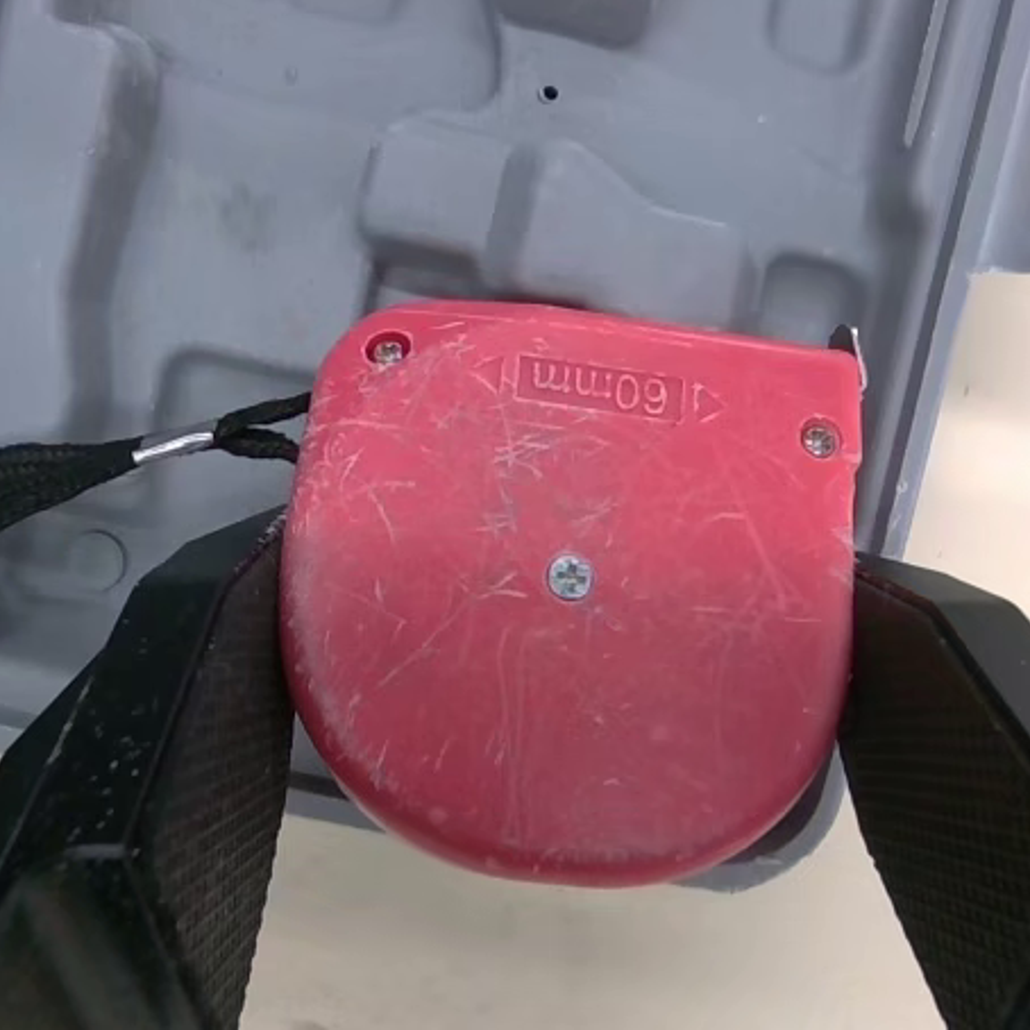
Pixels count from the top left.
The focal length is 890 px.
width (the pink tape measure): 2.2 inches.
measured depth of the pink tape measure: 3.4 inches.
